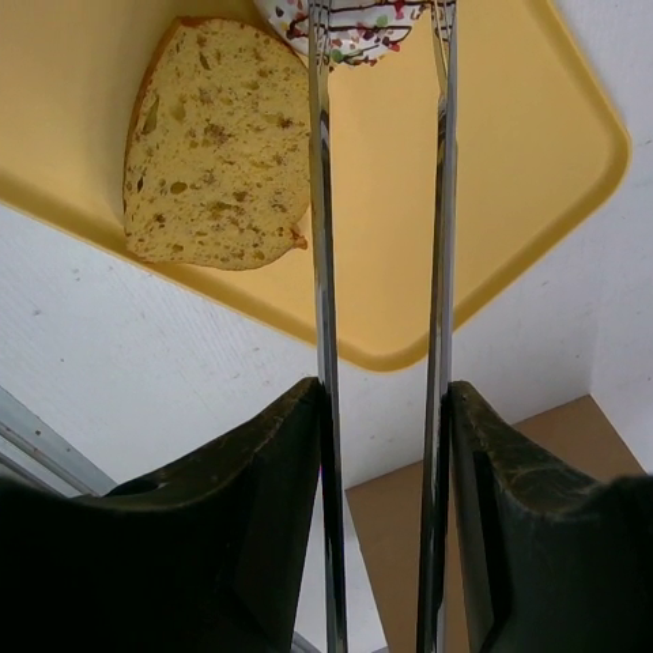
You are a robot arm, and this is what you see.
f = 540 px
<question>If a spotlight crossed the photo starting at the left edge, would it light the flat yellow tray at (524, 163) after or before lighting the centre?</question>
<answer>after</answer>
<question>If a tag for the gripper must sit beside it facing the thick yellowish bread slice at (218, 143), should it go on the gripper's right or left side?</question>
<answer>left</answer>
